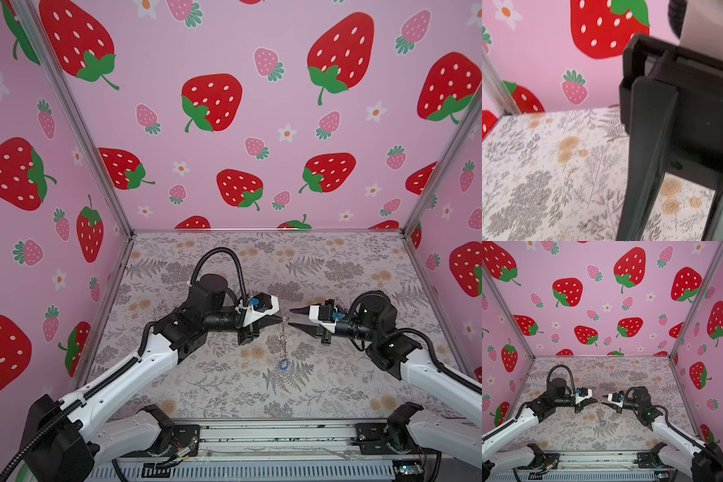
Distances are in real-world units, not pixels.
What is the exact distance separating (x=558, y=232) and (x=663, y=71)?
1.312 feet

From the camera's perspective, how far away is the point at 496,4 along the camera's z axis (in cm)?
76.2

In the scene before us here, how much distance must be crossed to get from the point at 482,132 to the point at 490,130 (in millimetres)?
22

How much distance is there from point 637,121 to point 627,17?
57.7 cm

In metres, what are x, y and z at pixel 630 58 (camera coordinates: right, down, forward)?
(0.015, -0.028, 0.158)

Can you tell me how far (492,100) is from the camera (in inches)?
35.01

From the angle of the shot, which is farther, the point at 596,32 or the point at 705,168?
the point at 596,32

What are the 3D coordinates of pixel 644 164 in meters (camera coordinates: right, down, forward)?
(0.018, 0.017, 0.125)

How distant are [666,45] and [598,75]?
62.4 centimetres

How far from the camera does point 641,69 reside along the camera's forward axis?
6.39 inches

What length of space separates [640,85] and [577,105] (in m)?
0.72

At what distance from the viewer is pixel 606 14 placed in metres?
0.69

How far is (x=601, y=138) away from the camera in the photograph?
0.65 metres

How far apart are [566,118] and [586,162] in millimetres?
181

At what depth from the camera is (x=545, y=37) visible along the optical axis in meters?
0.77

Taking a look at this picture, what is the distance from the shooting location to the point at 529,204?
56.2 cm

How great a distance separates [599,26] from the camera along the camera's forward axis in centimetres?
70.7

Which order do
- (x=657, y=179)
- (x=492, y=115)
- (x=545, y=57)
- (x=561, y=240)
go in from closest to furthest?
(x=657, y=179), (x=561, y=240), (x=545, y=57), (x=492, y=115)

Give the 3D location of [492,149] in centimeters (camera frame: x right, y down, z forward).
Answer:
(-23.2, 6.7, 74.7)

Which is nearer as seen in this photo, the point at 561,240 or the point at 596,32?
the point at 561,240

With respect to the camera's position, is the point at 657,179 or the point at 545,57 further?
the point at 545,57

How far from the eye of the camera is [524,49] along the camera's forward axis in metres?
0.80

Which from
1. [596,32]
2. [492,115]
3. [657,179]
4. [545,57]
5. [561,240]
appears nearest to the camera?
[657,179]
